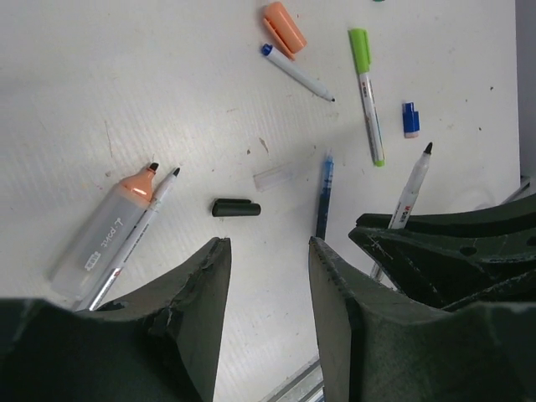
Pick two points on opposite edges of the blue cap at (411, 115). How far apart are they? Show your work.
Physical size ≈ 3.4 cm
Edges: (411, 102), (411, 132)
Apparent size = 132 − 102 = 30 px
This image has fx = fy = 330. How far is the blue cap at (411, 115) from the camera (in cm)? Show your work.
Distance from the camera = focal length × physical size ÷ apparent size = 330 × 3.4 ÷ 30 = 37.4 cm
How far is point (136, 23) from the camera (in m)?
0.22
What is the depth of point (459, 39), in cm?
42.0
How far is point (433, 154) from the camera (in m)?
0.42
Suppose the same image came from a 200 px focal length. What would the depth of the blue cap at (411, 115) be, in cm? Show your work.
Distance from the camera = focal length × physical size ÷ apparent size = 200 × 3.4 ÷ 30 = 22.7 cm
